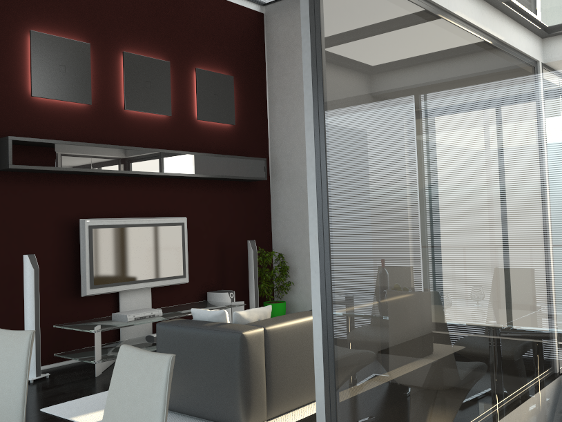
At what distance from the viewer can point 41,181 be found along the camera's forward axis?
249 inches

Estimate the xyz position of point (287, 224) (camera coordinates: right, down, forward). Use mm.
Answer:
(95, 197, 8786)

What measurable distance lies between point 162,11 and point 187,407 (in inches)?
200

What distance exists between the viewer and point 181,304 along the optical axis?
7.52 m

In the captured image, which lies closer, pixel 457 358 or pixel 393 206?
pixel 457 358

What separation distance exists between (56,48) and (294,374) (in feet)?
14.0

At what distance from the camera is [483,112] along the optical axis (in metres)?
2.23

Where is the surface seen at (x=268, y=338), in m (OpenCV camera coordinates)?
(-0.09, 0.88, 4.28)

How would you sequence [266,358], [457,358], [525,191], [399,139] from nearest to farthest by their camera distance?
[525,191], [457,358], [399,139], [266,358]

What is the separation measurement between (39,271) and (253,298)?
8.98ft

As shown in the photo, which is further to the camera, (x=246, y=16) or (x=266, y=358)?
(x=246, y=16)

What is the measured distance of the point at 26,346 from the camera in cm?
255

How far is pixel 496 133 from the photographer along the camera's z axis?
86.7 inches

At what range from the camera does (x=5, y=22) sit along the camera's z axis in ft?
20.0

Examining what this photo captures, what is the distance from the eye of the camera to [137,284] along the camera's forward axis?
22.7 ft

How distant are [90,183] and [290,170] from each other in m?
2.99

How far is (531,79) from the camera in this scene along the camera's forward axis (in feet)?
6.96

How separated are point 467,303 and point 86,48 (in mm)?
5666

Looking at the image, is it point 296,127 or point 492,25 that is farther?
point 296,127

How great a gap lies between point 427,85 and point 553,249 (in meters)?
0.78

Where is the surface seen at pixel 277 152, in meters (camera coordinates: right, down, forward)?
(-0.04, -0.85, 8.90)

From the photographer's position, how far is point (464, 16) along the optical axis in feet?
7.47

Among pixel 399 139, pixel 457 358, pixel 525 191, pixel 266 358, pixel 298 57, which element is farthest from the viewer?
pixel 298 57
